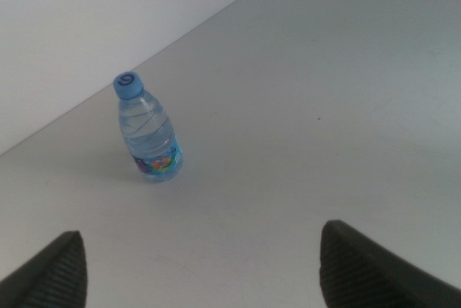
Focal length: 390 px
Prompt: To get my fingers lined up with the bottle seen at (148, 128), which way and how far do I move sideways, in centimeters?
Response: Laterally, the bottle seen at (148, 128) lies away from the gripper tips by 5.9 cm to the left.

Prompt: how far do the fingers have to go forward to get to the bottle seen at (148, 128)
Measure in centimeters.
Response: The remaining forward travel before the fingers are even with the bottle seen at (148, 128) is 34.6 cm.

